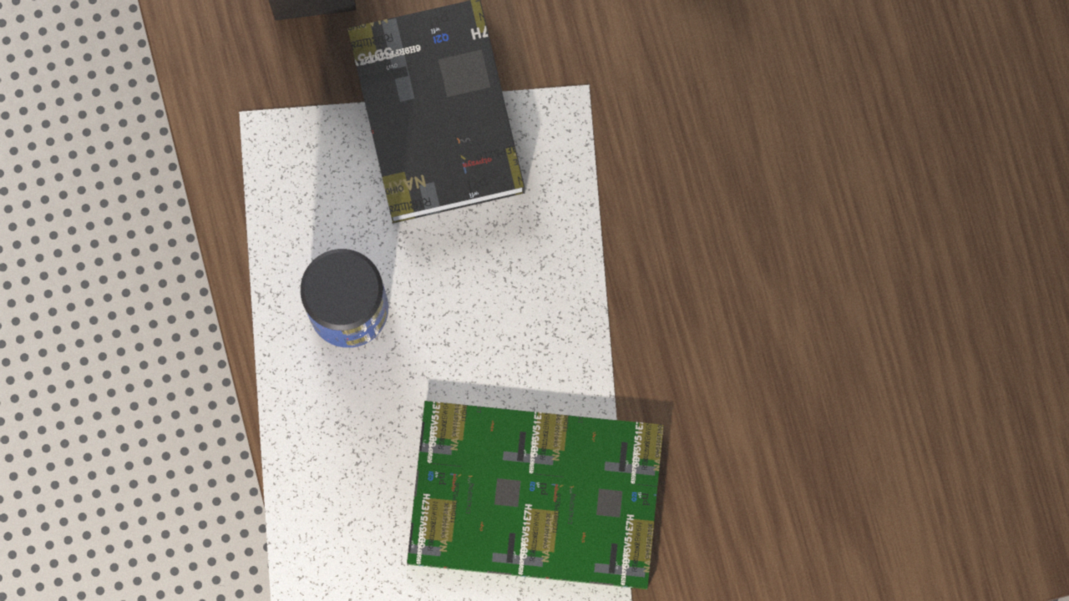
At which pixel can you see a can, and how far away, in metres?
[344,298], 2.947 metres

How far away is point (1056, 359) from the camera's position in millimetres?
3047

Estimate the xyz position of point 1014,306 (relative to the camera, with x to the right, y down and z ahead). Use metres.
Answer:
(0.442, 0.006, 3.055)

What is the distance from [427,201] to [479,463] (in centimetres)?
24.5

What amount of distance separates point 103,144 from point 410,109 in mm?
777

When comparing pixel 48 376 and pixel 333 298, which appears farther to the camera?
pixel 48 376

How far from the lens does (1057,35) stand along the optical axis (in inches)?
121.96

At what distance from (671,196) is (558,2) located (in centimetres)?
21.3

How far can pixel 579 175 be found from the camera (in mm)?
3077

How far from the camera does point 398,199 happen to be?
304.3 cm

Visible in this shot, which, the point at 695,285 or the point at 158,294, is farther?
the point at 158,294

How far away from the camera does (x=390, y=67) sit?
306.4 cm

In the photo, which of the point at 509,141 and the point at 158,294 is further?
the point at 158,294

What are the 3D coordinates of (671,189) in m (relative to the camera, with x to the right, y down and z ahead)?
(0.127, -0.103, 3.075)

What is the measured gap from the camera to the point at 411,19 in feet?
10.078

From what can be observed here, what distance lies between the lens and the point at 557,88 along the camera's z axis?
3090 mm

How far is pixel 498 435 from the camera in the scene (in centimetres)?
302.5

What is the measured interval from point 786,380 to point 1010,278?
0.228 metres
